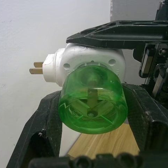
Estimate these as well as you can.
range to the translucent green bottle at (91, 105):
77 millimetres
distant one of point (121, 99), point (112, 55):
point (112, 55)
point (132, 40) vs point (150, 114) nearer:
point (150, 114)
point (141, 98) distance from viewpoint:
80 millimetres
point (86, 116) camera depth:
81 millimetres
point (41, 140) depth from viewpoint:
62 millimetres
